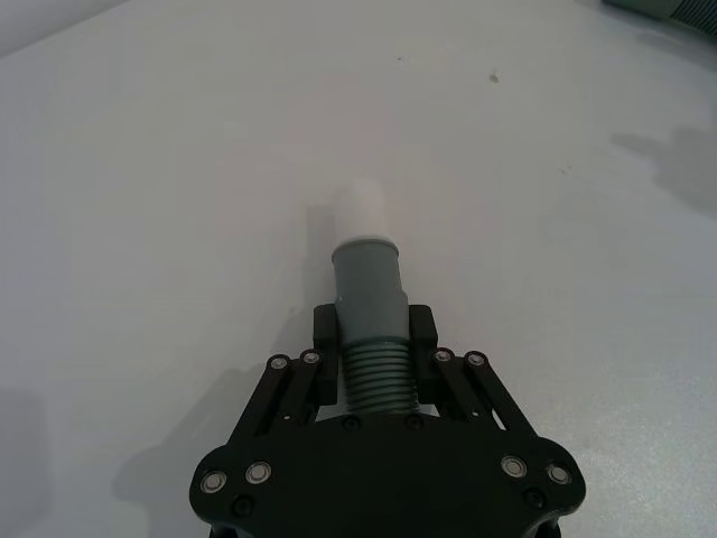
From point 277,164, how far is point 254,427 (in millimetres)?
126

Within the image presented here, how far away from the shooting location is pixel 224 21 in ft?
0.78

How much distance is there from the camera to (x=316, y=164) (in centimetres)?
20.6

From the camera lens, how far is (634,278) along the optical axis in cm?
19.3

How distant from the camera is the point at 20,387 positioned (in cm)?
15.8

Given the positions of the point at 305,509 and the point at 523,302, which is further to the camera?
the point at 523,302

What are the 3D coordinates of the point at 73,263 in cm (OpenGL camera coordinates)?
(-11.7, 0.3, -18.0)

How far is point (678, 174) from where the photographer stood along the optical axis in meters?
0.22

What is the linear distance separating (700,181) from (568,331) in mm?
117

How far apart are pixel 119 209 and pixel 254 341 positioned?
0.09 metres

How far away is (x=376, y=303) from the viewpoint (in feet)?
0.51

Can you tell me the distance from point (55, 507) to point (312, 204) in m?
0.14

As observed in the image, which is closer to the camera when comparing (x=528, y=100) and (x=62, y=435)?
(x=62, y=435)

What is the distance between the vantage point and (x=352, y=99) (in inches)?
8.67

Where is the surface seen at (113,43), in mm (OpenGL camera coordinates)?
(-127, 118, -227)

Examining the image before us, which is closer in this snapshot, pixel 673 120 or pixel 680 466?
pixel 680 466

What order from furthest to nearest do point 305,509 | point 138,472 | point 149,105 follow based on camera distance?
point 149,105, point 138,472, point 305,509

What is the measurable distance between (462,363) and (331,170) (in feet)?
0.35

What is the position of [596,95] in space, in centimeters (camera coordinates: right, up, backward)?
(13.0, 9.5, -23.8)

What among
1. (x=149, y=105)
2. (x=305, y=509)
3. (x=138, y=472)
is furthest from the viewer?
(x=149, y=105)

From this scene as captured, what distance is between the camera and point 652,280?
0.19 metres

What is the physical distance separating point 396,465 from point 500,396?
47 mm

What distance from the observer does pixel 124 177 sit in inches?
7.80
